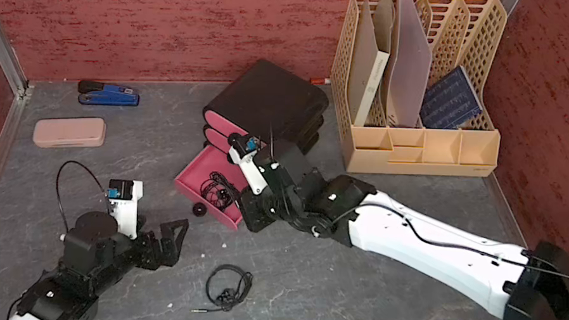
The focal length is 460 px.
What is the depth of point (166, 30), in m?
1.137
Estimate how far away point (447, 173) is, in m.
1.053
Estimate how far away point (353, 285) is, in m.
0.896
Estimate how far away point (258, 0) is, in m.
1.064
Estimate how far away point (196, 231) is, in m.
0.966
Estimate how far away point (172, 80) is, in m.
1.273
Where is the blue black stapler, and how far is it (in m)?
(91, 92), 1.187 m
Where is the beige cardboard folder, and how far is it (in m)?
(369, 69), 0.912 m
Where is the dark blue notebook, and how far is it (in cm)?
(452, 100), 103.4 cm
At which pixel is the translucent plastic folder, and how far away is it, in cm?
(412, 57), 101.3 cm
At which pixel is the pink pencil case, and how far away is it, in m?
(49, 132), 1.108 m
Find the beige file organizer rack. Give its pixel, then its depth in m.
(410, 75), 1.033 m
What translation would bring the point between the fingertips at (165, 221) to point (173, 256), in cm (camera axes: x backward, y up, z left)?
9.2, -3.6, -2.4
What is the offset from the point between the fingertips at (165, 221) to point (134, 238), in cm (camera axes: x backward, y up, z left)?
9.7, -0.7, 3.6
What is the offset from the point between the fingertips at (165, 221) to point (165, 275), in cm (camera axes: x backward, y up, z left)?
-8.7, -12.4, 0.9
